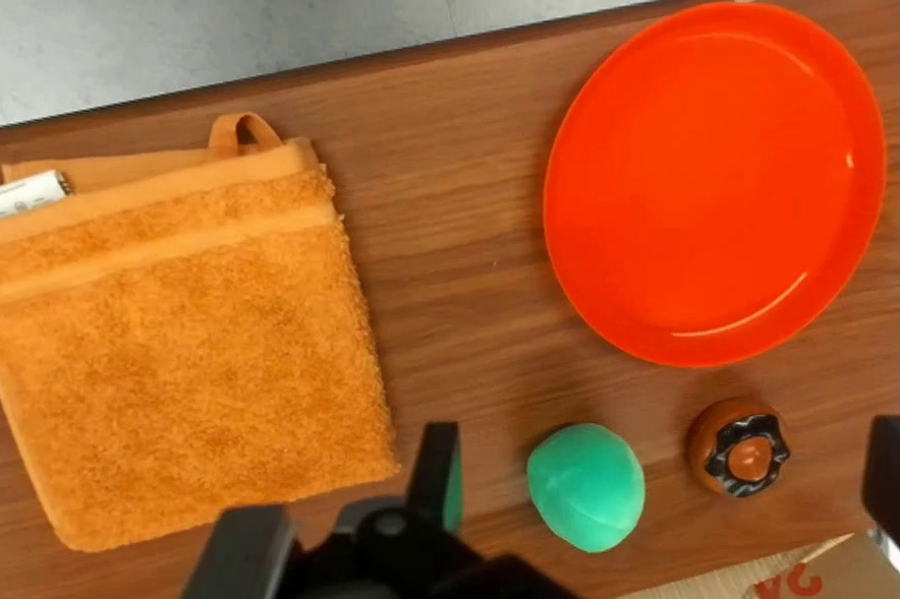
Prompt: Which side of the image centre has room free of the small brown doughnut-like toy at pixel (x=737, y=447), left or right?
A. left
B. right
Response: A

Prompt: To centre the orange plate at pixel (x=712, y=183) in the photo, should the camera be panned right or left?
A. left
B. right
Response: B

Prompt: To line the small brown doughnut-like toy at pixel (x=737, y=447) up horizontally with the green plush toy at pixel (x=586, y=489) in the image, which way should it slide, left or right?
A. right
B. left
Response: B

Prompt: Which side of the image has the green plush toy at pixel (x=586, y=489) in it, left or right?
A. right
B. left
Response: A

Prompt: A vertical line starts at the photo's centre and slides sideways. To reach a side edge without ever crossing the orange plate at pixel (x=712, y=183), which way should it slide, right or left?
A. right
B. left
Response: B

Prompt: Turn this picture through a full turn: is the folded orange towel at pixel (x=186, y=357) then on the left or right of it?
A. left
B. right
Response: A

